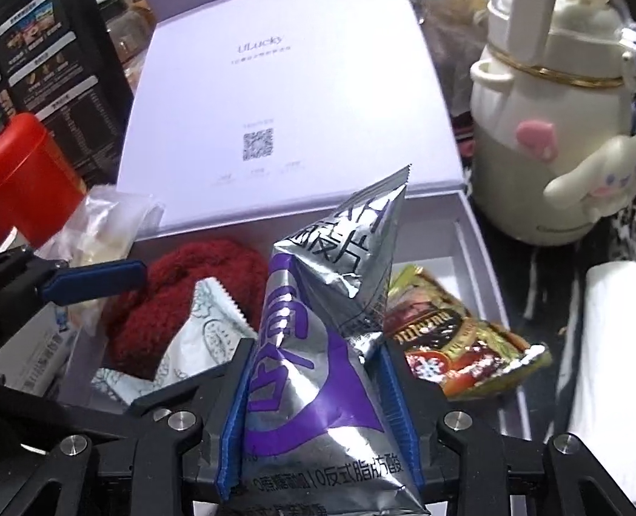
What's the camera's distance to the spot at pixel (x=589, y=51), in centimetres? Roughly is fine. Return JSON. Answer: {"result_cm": 11}
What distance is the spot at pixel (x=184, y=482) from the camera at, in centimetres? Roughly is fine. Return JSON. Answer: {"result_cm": 6}
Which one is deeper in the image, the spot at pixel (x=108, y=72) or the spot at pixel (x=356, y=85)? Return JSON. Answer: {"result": "spot at pixel (x=108, y=72)"}
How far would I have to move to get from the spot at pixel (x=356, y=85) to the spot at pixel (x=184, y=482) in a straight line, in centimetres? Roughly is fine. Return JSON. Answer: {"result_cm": 21}
